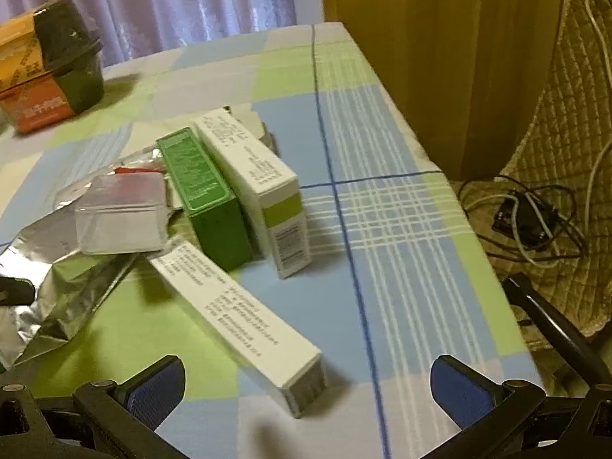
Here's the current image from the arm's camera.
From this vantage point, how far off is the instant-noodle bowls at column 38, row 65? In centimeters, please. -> Close to 40.8 centimeters.
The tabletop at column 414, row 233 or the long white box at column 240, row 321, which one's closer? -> The long white box, by the look of it.
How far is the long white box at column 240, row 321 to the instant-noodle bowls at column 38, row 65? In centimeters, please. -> roughly 48.3 centimeters
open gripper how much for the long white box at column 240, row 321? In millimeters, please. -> Around 29 millimeters, I'd say.
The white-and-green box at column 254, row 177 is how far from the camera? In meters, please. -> Close to 0.223 meters.
